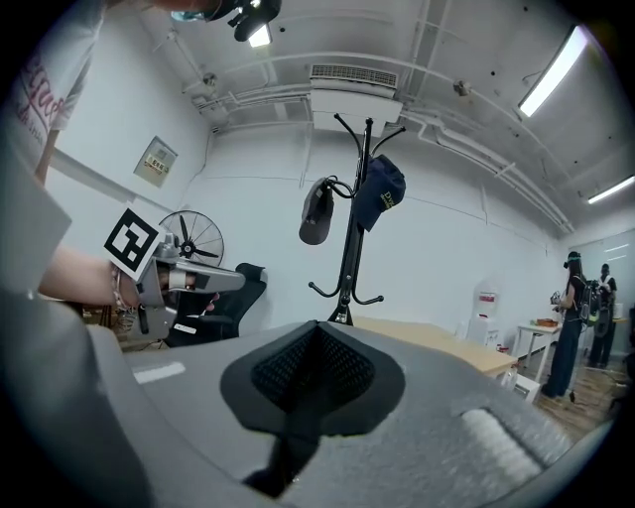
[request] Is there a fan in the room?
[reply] Yes, there is a round fan by the wall on the left.
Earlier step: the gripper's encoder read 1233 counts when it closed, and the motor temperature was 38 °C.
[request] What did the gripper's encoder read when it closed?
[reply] 1233 counts
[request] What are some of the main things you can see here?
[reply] Coat stand, caps, fan, office chair, tables, people, ceiling lights, black-and-white square marker
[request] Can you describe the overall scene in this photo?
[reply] It shows a white-walled room with exposed pipes and bright strip lights on the ceiling, seen through a wide-angle lens. A dark stand holding caps is in the middle, with a fan and an office chair to the left. Two people stand near a table on the right, and part of another person's arm is close by on the left.
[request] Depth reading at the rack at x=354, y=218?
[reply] It's 0.45 m away.
